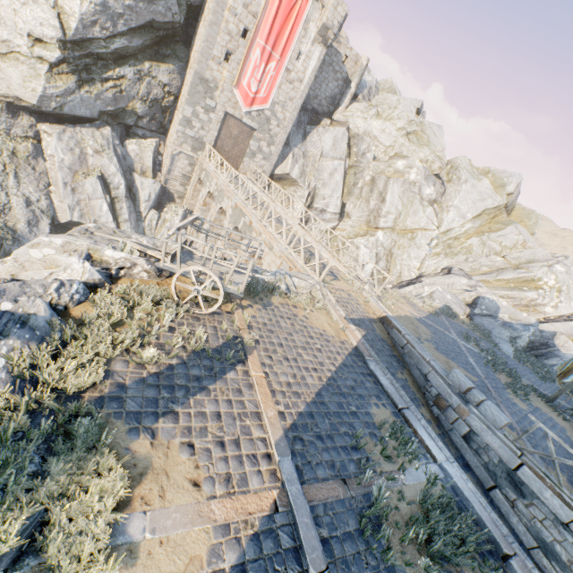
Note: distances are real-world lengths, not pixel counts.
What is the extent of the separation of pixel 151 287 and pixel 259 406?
11.8 ft

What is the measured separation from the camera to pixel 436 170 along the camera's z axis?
3098 centimetres

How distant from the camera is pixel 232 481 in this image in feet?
13.4

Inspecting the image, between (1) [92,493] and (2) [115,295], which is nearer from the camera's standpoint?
(1) [92,493]

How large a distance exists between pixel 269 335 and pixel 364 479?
12.1 ft

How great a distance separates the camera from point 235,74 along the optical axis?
854 inches

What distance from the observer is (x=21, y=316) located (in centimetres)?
445

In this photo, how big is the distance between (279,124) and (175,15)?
391 inches

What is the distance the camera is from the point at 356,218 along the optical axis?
30.2m

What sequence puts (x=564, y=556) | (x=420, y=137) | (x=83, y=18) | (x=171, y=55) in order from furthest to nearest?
(x=420, y=137)
(x=171, y=55)
(x=83, y=18)
(x=564, y=556)

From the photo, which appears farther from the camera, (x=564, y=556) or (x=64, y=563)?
(x=564, y=556)

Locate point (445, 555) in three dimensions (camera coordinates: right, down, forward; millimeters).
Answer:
(2539, 4299, 4578)

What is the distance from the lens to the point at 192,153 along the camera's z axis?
928 inches

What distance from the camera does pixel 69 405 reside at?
3896 mm

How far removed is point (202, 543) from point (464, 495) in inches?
212

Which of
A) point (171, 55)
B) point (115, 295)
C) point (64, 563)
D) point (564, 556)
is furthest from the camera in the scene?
point (171, 55)

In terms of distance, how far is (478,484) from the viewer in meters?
8.66

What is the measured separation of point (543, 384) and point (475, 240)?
623 inches

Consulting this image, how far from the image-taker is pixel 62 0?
51.3ft

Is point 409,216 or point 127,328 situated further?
point 409,216

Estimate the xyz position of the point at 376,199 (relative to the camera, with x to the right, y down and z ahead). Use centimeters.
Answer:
(929, -901, 2958)

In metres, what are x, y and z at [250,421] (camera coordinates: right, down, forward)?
(-0.64, 2.37, 5.04)

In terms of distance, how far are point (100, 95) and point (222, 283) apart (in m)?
20.6
